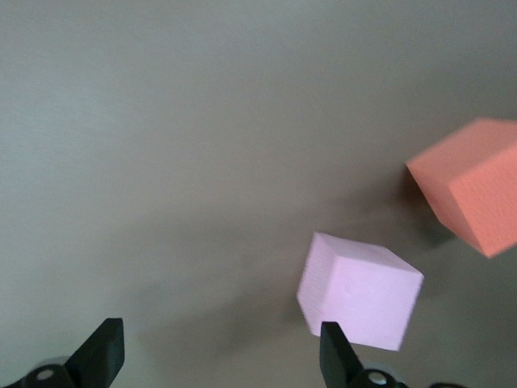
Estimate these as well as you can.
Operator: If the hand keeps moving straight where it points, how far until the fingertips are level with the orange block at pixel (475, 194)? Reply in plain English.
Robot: About 4.3 cm, forward only.
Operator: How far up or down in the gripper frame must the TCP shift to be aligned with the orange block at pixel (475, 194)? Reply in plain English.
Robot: Moving 6.9 cm up aligns it.
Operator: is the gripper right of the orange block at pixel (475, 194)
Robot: No
